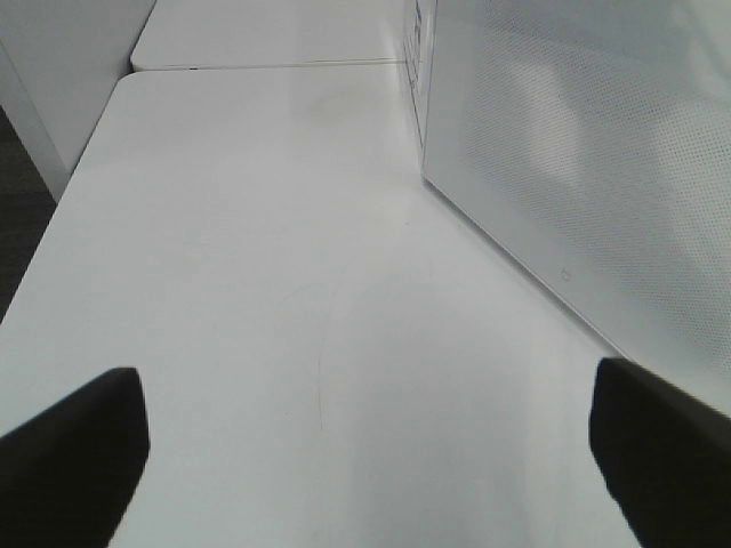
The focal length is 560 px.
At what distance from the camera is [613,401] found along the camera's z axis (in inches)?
4.37

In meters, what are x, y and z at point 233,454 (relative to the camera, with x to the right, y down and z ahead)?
(-0.084, 0.134, 0.368)

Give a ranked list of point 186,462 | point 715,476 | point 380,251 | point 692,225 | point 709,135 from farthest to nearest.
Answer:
point 380,251 > point 186,462 > point 692,225 > point 709,135 > point 715,476

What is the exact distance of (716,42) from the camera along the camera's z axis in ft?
0.87

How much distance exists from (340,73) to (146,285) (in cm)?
36.8

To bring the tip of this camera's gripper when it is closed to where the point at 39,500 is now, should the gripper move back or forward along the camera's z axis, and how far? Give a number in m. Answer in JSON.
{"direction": "back", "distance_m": 0.037}

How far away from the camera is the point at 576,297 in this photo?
432 millimetres

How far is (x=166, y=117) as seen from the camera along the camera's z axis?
63.9 cm

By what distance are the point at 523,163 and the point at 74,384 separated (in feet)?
1.18

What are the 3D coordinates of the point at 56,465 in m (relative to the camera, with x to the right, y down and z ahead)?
(-0.048, 0.034, 0.088)

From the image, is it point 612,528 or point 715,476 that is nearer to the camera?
point 715,476

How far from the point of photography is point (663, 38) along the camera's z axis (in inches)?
11.24

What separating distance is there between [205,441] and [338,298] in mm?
146

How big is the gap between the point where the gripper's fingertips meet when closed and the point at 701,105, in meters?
0.26

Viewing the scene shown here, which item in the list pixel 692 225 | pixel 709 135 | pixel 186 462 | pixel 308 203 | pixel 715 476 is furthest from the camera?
pixel 308 203

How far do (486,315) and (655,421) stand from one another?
34.7cm

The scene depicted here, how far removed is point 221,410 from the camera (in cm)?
39.0

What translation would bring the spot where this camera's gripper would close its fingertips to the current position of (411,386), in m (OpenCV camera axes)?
(0.034, 0.066, 0.279)

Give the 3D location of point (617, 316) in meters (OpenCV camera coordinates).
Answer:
(0.179, 0.048, 0.400)

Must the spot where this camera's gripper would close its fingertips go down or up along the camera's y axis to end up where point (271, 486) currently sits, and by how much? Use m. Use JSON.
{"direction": "down", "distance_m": 0.116}

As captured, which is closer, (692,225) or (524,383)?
(692,225)

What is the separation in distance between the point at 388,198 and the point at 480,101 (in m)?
0.14

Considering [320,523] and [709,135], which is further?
[320,523]

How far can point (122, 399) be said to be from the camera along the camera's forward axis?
0.359 feet

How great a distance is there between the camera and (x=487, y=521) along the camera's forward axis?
0.34 m

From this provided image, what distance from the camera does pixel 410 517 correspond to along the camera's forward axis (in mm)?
339

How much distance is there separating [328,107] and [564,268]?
34.0 cm
